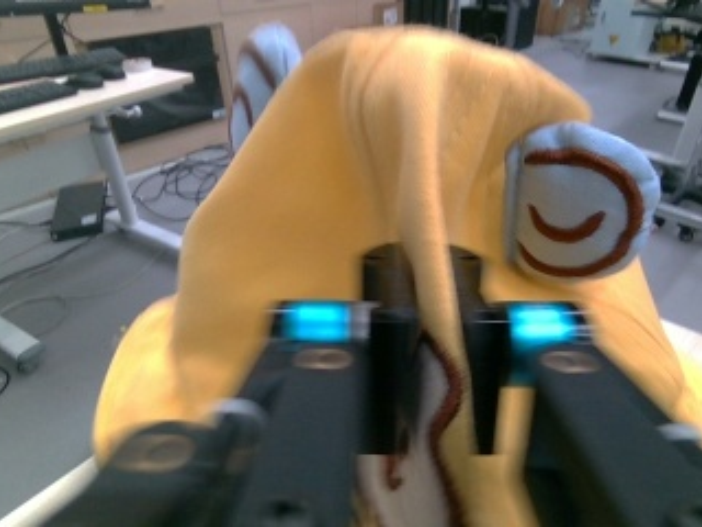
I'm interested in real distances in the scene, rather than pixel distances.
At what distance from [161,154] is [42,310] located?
1227mm

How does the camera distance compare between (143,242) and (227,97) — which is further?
(227,97)

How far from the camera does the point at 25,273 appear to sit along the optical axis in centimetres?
177.8

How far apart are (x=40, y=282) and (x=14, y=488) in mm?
845

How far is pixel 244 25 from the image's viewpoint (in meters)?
2.61

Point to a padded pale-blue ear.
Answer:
(580,198)

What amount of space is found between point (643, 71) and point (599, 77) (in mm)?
537

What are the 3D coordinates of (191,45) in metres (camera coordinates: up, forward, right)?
(1.130, 2.489, -0.819)

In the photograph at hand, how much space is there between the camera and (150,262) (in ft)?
5.91

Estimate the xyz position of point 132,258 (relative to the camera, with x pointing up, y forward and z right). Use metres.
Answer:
(0.021, 1.835, -0.824)

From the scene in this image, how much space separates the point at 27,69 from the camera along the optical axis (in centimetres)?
143.2

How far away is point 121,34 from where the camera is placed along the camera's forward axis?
223.8 centimetres

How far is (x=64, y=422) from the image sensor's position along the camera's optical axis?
1.23 metres

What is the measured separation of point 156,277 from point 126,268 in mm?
144

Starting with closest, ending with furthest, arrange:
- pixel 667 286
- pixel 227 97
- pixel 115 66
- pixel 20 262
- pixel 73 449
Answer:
pixel 73 449 < pixel 115 66 < pixel 667 286 < pixel 20 262 < pixel 227 97

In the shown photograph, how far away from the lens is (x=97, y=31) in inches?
85.31

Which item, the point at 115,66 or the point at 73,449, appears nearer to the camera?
the point at 73,449

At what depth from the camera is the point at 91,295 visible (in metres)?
1.66
